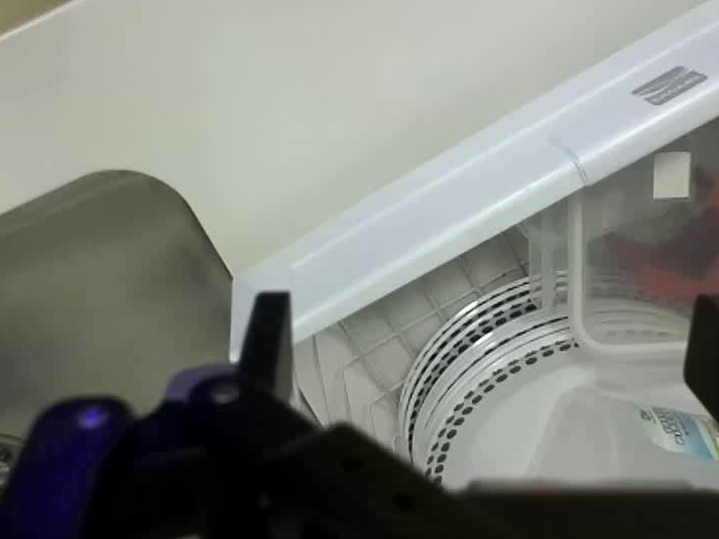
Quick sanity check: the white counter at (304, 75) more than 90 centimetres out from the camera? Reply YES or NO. NO
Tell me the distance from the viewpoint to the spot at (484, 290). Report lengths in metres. 0.768 metres
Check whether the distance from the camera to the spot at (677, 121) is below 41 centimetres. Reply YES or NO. NO
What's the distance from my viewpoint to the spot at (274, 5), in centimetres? 57.5 centimetres
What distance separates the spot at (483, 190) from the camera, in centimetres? 55.3 centimetres
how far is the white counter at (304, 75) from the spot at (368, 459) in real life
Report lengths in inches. 21.5 inches
